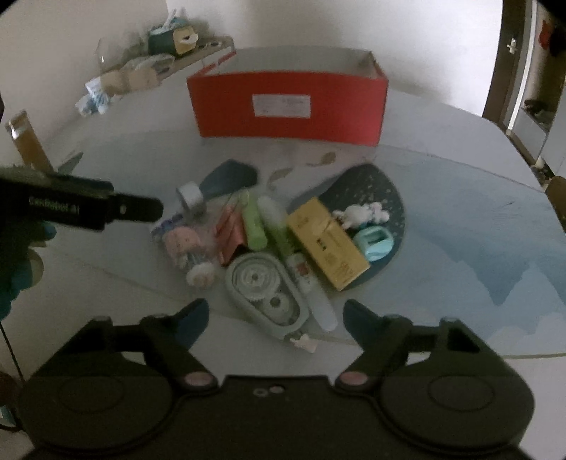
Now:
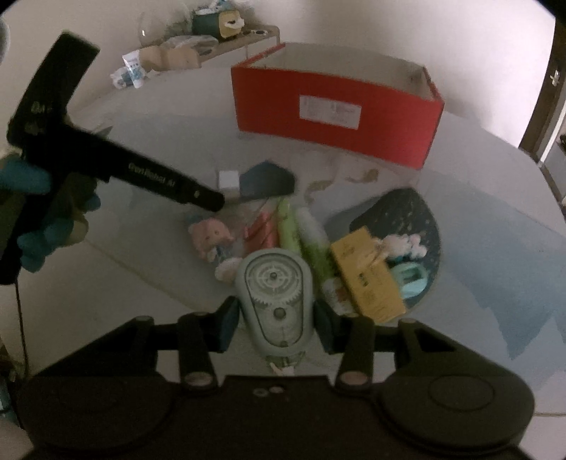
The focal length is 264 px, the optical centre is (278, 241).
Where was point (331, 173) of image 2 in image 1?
[290, 162]
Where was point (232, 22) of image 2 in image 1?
[187, 38]
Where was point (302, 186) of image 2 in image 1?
[264, 177]
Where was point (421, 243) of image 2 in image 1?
[383, 209]
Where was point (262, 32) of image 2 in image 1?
[216, 44]
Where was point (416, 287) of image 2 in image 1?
[382, 248]
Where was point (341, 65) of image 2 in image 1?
[291, 63]
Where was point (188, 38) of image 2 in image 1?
[145, 59]
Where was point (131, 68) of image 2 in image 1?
[94, 95]
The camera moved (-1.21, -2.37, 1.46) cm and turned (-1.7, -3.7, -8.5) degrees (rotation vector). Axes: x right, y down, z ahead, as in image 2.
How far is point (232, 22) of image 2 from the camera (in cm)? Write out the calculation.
Match in image 1: (187, 38)
Lens distortion: too large to triangulate
Estimated depth: about 79.3 cm
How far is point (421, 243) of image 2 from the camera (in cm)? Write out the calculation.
Match in image 1: (383, 209)
Lens distortion: too large to triangulate
Estimated depth: about 23.7 cm
